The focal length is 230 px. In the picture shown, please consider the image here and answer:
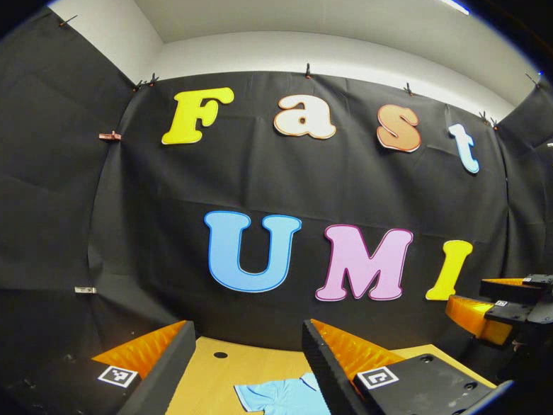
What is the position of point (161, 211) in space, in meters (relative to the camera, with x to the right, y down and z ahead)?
(-0.429, 0.012, 0.772)

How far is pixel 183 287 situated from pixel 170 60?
1422 mm

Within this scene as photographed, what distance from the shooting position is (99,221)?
2.134ft

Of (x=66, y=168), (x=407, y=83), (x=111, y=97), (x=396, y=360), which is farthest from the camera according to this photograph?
(x=407, y=83)

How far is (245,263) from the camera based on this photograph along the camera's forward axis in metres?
0.745

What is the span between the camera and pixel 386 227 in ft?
2.497

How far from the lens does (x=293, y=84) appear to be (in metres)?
0.903

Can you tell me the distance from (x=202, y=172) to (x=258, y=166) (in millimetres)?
209

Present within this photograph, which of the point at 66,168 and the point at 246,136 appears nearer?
the point at 66,168

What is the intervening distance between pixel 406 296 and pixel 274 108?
1017 mm

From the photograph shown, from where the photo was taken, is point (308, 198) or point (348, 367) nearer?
point (348, 367)

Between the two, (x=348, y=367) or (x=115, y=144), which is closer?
(x=348, y=367)

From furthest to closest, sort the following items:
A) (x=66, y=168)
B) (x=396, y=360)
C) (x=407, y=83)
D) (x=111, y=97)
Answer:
1. (x=407, y=83)
2. (x=111, y=97)
3. (x=66, y=168)
4. (x=396, y=360)

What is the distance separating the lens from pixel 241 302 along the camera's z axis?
29.44 inches

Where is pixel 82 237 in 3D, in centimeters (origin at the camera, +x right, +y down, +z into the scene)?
(-66.7, 10.7, 56.4)

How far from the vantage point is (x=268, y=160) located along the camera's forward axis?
806 millimetres

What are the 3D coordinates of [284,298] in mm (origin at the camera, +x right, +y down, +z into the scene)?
(36, 363, 742)

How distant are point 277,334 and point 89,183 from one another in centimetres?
97.7

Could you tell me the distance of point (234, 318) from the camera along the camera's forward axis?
75.5 centimetres

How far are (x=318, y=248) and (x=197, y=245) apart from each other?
1.403 ft

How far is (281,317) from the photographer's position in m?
0.745

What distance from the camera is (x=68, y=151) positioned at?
502 mm

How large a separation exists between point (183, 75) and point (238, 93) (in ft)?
1.373
